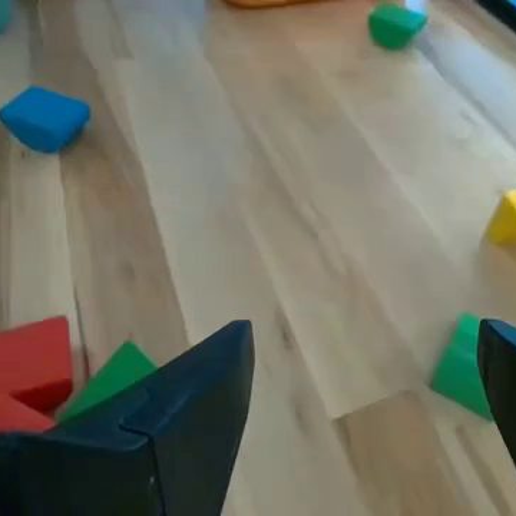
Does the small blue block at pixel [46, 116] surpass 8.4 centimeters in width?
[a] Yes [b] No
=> [b] No
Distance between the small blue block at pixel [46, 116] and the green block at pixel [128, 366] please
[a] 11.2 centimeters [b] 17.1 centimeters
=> [b] 17.1 centimeters
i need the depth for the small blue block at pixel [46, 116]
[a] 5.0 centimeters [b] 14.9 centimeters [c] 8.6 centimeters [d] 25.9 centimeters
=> [d] 25.9 centimeters
